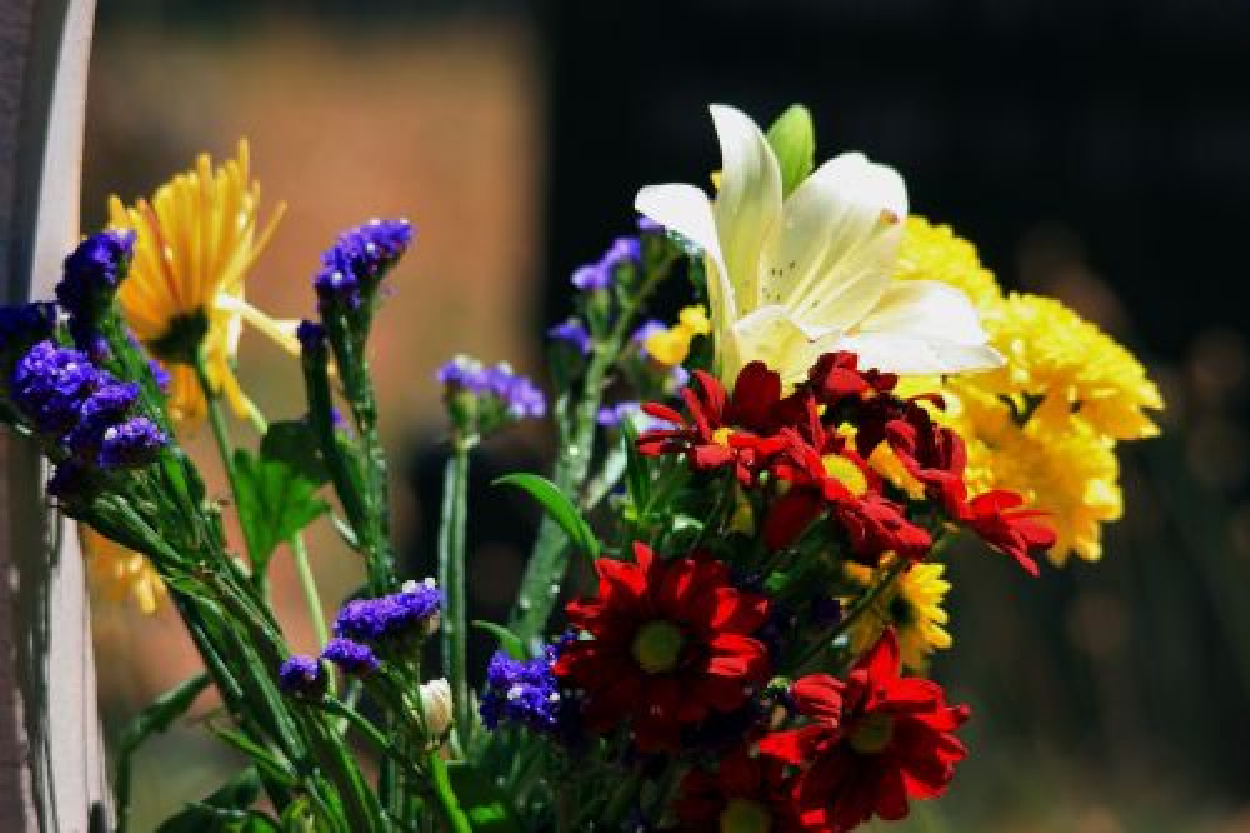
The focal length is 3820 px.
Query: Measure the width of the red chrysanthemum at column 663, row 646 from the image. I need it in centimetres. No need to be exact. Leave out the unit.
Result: 6
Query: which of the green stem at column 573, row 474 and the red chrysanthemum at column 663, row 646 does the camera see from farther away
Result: green stem
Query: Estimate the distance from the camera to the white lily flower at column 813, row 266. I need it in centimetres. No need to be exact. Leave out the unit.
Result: 112
